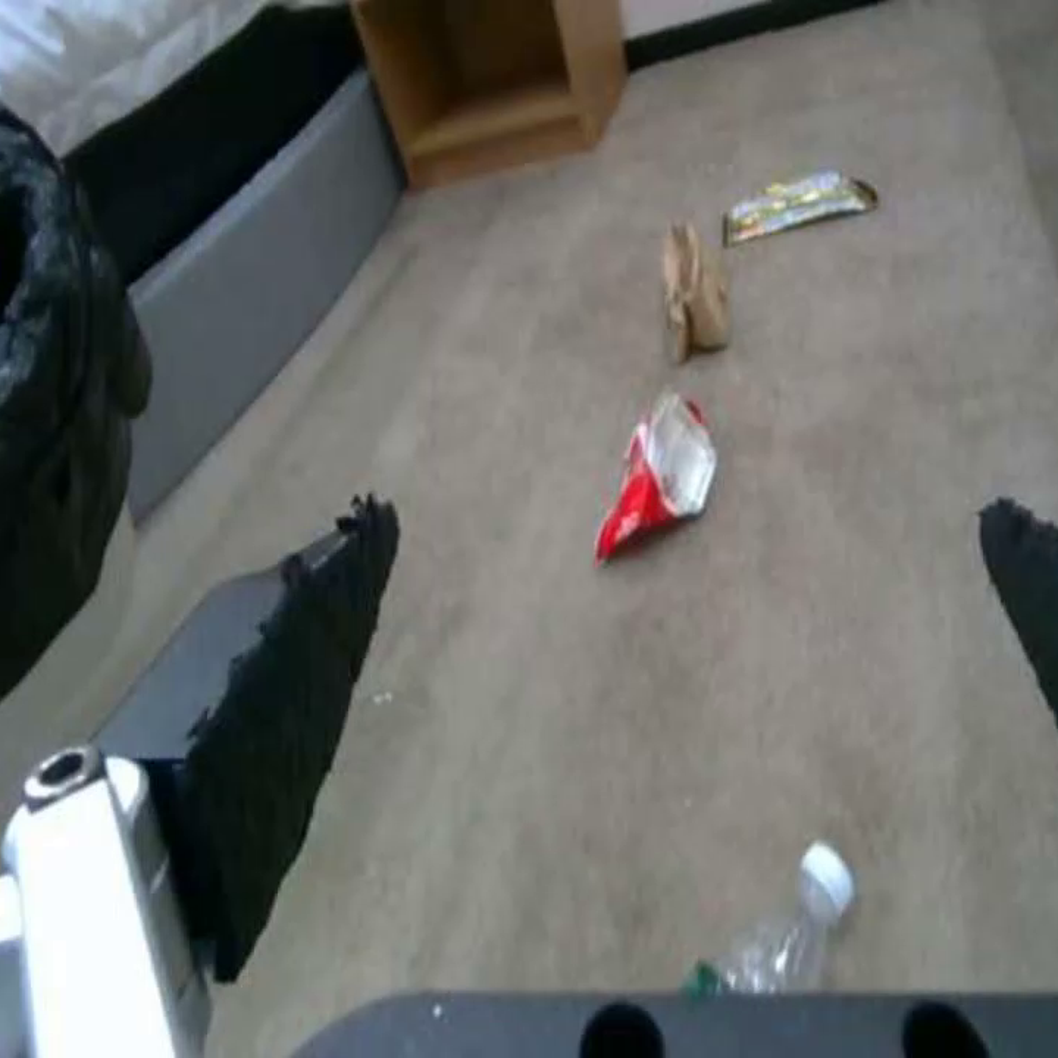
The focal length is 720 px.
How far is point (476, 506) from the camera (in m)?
0.785
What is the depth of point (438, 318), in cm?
108.7
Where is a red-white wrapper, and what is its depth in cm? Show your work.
Location: (672, 457)
Endpoints: (625, 473), (706, 500)
Apparent size = sqrt((706 - 625)^2 + (500 - 473)^2) = 85 px
True size: about 7.9 cm
Depth = focal length * true size / apparent size = 720 * 7.9 / 85 = 66.9 cm
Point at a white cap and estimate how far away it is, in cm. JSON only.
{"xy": [823, 864], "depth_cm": 41.9}
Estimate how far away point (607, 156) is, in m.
1.302
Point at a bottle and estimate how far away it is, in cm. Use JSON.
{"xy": [779, 957], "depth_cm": 41.2}
